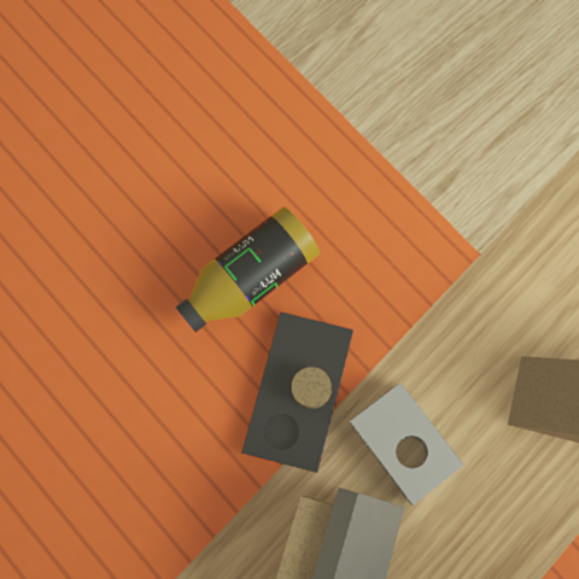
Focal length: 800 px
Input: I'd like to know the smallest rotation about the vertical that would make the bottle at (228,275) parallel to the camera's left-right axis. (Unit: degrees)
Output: 38
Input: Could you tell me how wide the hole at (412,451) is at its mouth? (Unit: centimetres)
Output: 2.9
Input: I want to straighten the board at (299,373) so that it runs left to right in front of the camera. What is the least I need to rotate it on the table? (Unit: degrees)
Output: 75
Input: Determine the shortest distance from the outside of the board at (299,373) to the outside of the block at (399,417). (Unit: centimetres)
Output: 1.7
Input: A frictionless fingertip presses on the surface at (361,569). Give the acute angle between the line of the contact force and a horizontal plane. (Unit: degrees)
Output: 30
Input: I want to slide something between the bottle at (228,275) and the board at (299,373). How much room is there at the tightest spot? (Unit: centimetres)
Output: 2.0
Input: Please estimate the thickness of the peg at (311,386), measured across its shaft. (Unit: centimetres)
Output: 3.5
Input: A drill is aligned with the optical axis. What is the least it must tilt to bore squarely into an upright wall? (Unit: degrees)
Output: 76
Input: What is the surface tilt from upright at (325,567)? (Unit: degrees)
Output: 60
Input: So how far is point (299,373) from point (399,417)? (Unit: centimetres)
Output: 9.7
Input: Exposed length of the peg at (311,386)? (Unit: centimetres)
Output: 1.8
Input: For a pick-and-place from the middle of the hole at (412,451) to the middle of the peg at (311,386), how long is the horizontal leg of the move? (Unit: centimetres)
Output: 10.5
